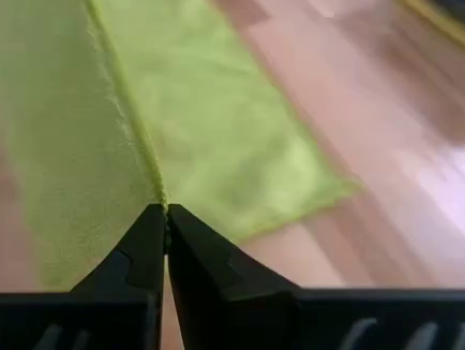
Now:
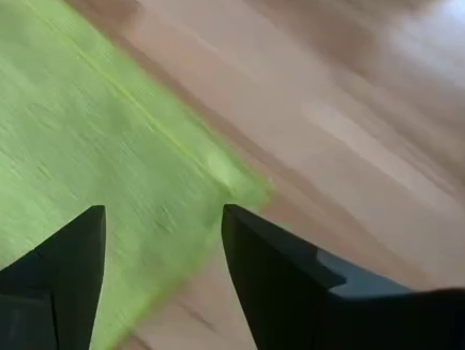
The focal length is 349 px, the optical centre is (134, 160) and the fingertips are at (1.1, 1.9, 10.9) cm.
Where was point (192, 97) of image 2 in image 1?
[289, 90]
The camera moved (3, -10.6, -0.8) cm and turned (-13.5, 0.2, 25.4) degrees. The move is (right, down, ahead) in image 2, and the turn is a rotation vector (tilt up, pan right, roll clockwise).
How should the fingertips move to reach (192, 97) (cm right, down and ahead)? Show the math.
In image 1: (289, 90)
Lens distortion: small
Corrected for the turn = (289, 90) rotated by (13.5, -0.2, -25.4) degrees = (235, -67)
Shift in y = -67 − 97 = -164 px
Pixels from centre = -67 − 160 = -227 px
Depth = (focal length × move down − pixels from centre × move ahead) ÷ shift = (349 × (-10.6) − (-227) × (-0.8)) ÷ (-164) = (-3699.4 − 181.6) ÷ (-164) = -3881 ÷ (-164) = 23.7 cm
Right of the camera = (x − centre x) × depth ÷ focal length = (192 − 134) × 23.7 ÷ 349 = 3.9 cm
Down from the camera = (y − centre y) × depth ÷ focal length = (97 − 160) × 23.7 ÷ 349 = -4.3 cm
From the fingertips = (right, down, depth) − fingertips = (3.9, -4.3, 23.7) − (1.1, 1.9, 10.9) = (2.8, -6.2, 12.8) cm
Would the fingertips close on that exact spot? no
